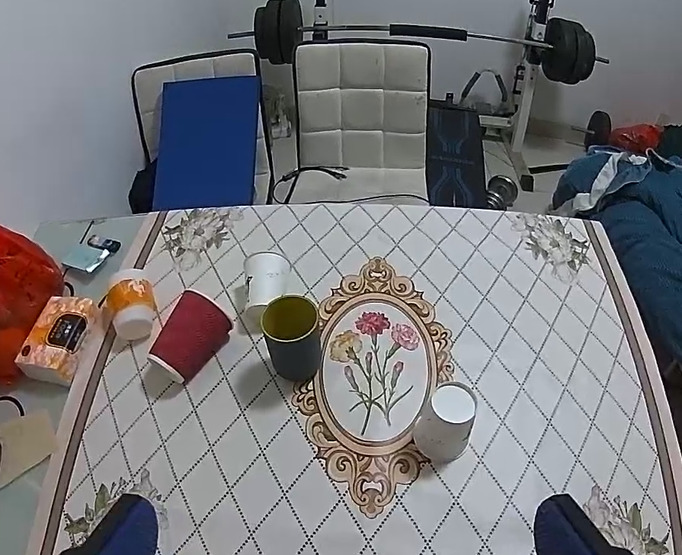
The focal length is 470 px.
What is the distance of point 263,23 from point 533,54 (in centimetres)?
126.1

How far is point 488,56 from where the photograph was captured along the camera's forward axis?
2226mm

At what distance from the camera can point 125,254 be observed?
0.83m

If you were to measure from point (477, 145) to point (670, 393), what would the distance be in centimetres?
137.3

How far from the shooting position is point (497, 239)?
32.15 inches

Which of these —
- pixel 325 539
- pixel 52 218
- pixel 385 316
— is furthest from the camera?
pixel 52 218

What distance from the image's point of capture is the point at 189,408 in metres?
0.60

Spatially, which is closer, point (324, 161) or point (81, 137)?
point (81, 137)

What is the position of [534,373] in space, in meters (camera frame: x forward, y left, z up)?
(0.623, -0.282, -0.132)

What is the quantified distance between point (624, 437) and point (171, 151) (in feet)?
4.39

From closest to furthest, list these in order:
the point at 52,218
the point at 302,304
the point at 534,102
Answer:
the point at 302,304 → the point at 52,218 → the point at 534,102

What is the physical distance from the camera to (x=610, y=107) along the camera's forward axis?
7.689 feet

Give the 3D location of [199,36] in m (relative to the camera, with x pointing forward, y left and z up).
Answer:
(1.791, 0.608, 1.083)

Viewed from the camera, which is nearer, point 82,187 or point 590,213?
point 82,187

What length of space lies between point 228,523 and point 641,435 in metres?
0.58

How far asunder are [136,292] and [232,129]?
2.613ft

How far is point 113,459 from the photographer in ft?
1.79

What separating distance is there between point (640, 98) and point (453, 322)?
100.34 inches

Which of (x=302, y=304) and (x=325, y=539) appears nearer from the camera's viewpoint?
(x=325, y=539)

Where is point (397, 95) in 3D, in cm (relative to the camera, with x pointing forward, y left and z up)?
(136.4, -17.0, 57.0)

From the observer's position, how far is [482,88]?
235.6 centimetres

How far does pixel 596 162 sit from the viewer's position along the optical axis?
1.72 metres

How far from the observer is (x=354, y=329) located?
68.7cm
